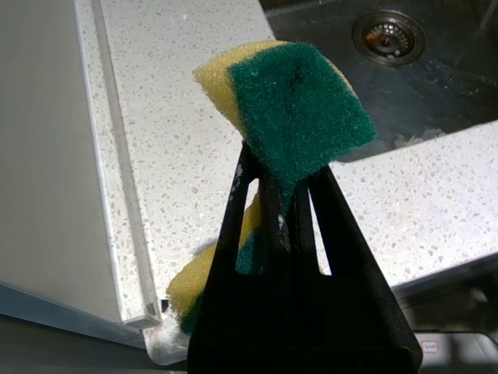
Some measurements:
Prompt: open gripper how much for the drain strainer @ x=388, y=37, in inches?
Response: About 4.5 in

